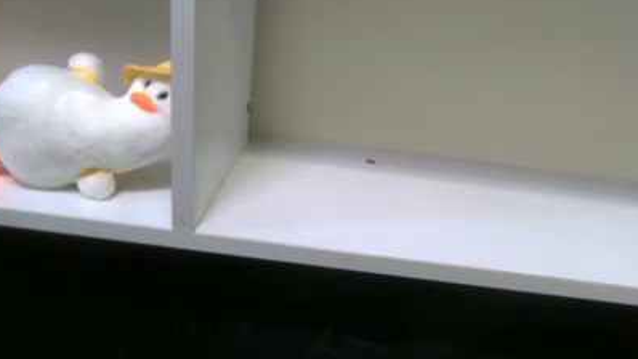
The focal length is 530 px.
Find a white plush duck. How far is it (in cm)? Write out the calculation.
Pixel: (74, 135)
Edge pixels: (34, 184), (46, 66)
Apparent size = √((46 - 34)² + (184 - 66)²) = 119 px
Real size ≈ 7.5 cm
Depth = focal length · real size / apparent size = 530 · 7.5 / 119 = 33.4 cm
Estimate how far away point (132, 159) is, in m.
0.333
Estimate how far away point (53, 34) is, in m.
0.431
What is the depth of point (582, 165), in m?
0.485
